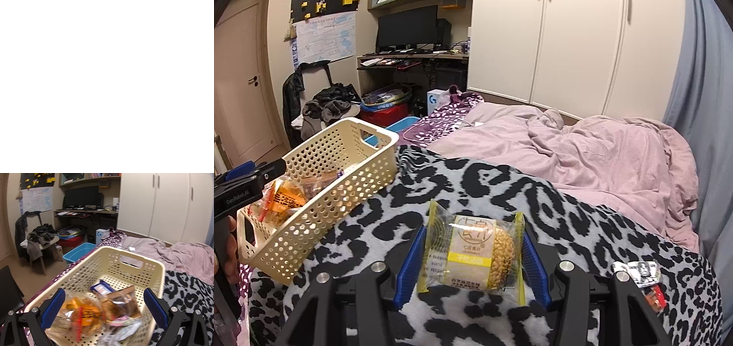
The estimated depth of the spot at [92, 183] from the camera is 59.4 inches.
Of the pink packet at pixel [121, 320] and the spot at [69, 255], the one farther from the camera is the spot at [69, 255].
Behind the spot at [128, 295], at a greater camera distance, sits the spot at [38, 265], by 46.1 inches.
